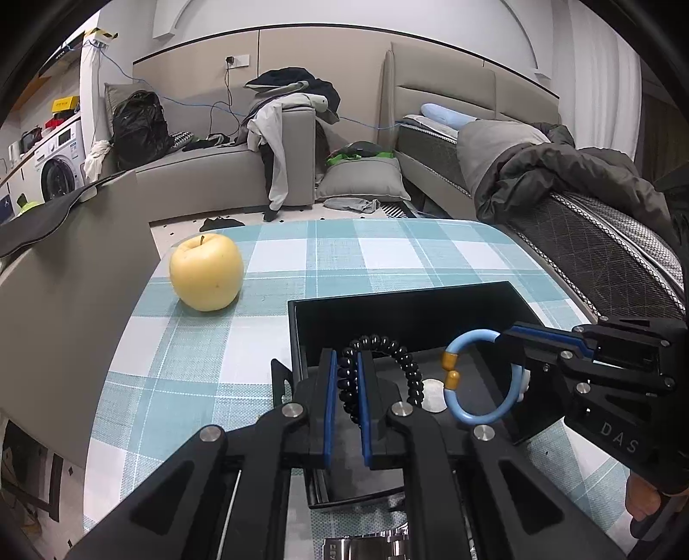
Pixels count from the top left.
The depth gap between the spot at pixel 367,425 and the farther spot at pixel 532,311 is 0.086 metres.
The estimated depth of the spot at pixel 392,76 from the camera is 1.281 metres.
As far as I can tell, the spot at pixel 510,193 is 0.587 metres from the camera.
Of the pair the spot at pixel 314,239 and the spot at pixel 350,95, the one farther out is the spot at pixel 350,95.
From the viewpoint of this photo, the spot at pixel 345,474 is 0.142 metres away.
